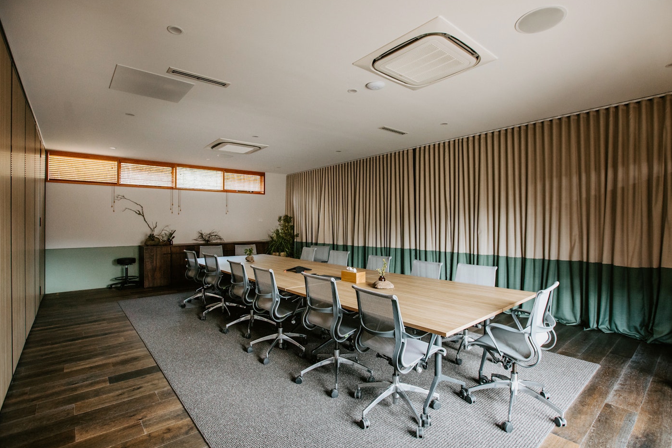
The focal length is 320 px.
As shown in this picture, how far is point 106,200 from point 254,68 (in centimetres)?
597

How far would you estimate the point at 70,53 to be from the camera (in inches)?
108

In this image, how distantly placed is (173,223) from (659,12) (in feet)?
28.2

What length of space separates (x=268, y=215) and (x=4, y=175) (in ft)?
23.5

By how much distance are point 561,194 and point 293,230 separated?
22.2 ft

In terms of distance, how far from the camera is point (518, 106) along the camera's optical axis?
4011 mm

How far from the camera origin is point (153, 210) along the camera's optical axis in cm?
768

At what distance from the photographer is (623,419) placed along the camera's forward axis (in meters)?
2.36

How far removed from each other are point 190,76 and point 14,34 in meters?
1.24

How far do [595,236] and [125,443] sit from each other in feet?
17.5

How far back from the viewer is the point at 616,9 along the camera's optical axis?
216 centimetres

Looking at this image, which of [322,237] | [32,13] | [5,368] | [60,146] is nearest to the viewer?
[32,13]

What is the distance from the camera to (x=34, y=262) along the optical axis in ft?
15.0

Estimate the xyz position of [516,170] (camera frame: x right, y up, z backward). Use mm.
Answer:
(2745, 818, -4885)

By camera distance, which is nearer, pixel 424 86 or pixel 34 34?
pixel 34 34

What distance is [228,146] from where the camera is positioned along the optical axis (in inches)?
236

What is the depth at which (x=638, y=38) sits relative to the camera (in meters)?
2.50

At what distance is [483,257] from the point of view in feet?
17.4

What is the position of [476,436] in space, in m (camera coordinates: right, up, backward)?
(0.95, -1.44, -2.18)

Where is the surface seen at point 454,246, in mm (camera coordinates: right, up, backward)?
(2084, -402, -5631)

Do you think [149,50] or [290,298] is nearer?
[149,50]

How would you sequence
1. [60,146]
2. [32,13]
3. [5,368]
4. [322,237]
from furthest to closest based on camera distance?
[322,237] → [60,146] → [5,368] → [32,13]
